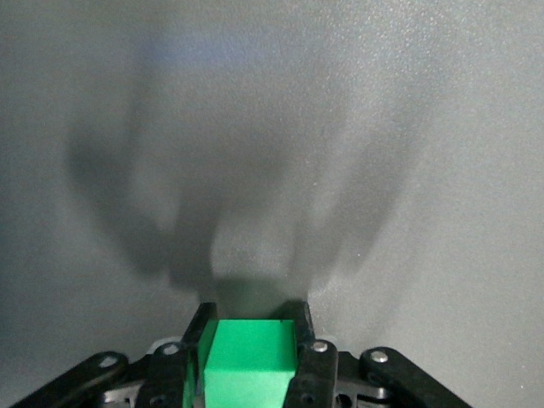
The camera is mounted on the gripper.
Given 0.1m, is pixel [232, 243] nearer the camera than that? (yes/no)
No

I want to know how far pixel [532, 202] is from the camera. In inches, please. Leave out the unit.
5.6

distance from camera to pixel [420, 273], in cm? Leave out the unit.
15.3

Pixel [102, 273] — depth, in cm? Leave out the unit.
15.7

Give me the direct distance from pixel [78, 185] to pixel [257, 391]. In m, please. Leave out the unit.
0.111

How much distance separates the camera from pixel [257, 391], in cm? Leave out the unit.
12.5

